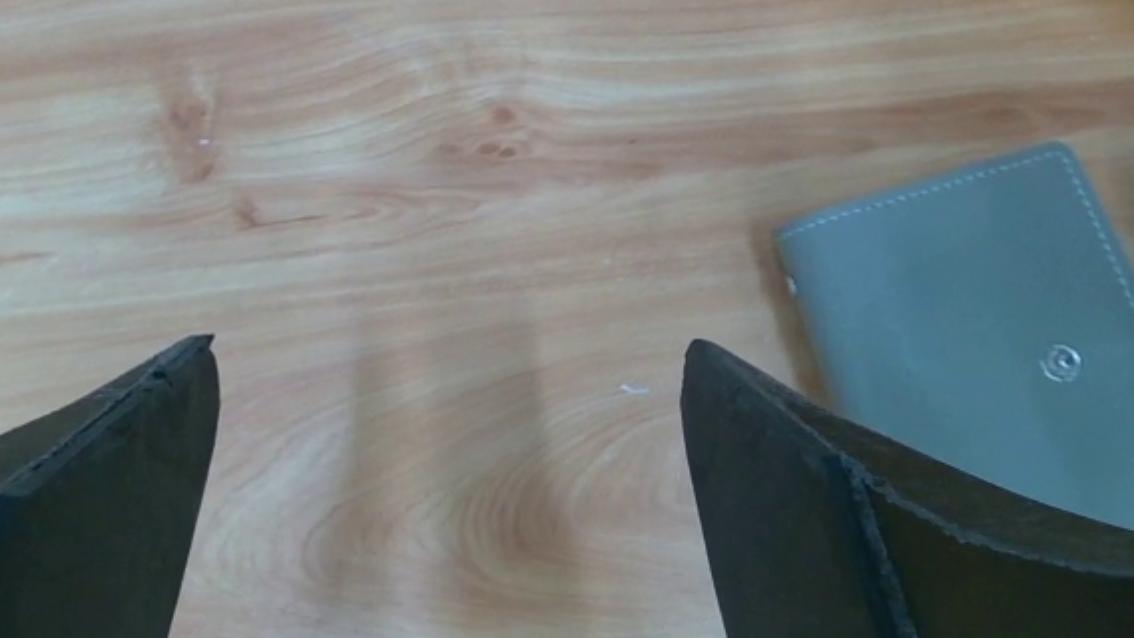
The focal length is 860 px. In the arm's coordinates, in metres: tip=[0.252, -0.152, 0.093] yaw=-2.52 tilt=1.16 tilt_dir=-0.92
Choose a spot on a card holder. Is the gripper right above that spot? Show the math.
Card holder: pixel (965, 284)
Where the gripper would land: (469, 405)
Gap right in the image ≈ 0.122 m
Gap up in the image ≈ 0.027 m
Image right, in the arm's axes = (cos(yaw), sin(yaw)) = (cos(-2.52), sin(-2.52)) = (-0.813, -0.582)
Image up, in the arm's axes = (-sin(yaw), cos(yaw)) = (0.582, -0.813)
Move = gap right * image right + gap up * image up = 0.122 * (-0.813, -0.582) + 0.027 * (0.582, -0.813) = (-0.083, -0.093) m
Target = tip + move = (0.252, -0.152) + (-0.083, -0.093) = (0.169, -0.245) m
Distance to move = sqrt((-0.083)^2 + (-0.093)^2) = 0.125 m
Lined up (within 0.02 m)? 0.125 >= 0.02, so no
